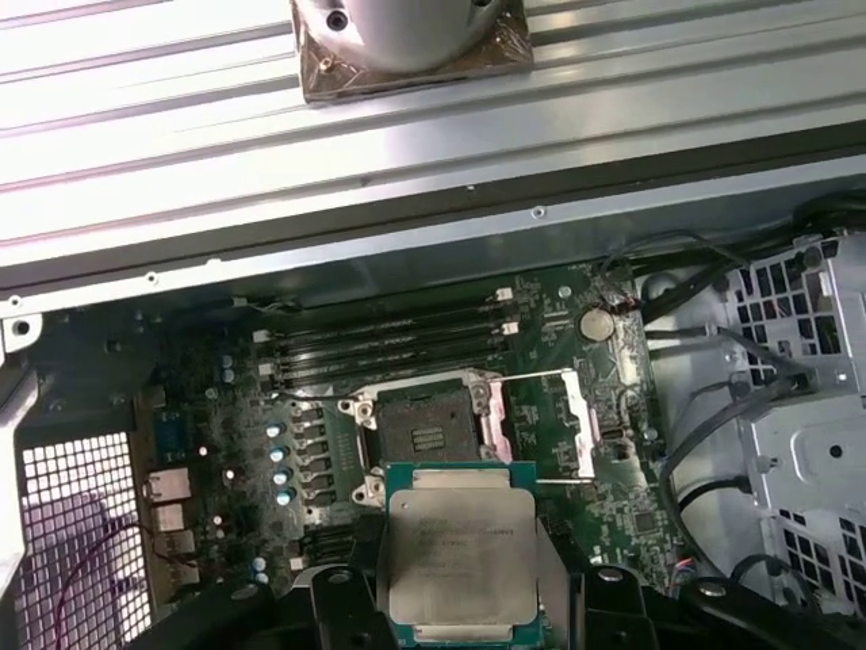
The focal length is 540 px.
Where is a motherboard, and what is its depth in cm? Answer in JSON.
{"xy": [287, 413], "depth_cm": 33.2}
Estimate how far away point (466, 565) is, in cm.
15.4
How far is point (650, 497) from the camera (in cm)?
32.4
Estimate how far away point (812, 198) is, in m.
0.268
